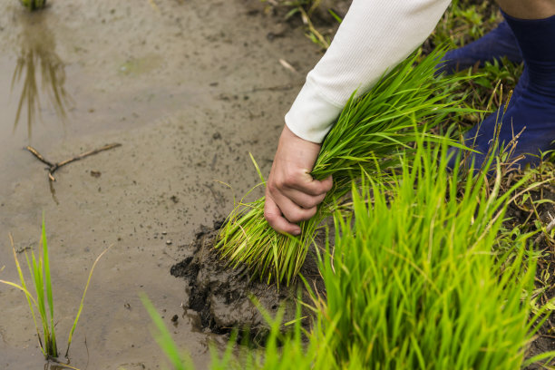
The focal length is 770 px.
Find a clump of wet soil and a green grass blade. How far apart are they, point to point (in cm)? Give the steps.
Clump of wet soil: at (238, 289), depth ≈ 100.5 cm
Green grass blade: at (82, 300), depth ≈ 98.3 cm
Offset across the image ≈ 19.8 cm
Depth offset = 100.5 − 98.3 = 2.2 cm
Total distance = √(offset across the image² + depth offset²) = √(19.8² + 2.2²) = 19.9 cm
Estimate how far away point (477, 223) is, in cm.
82.4
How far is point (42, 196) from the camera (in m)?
1.14
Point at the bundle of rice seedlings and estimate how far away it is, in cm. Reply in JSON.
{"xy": [345, 160], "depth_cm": 94.3}
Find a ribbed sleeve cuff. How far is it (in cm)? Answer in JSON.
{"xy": [311, 114], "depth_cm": 91.4}
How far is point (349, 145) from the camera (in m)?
0.94
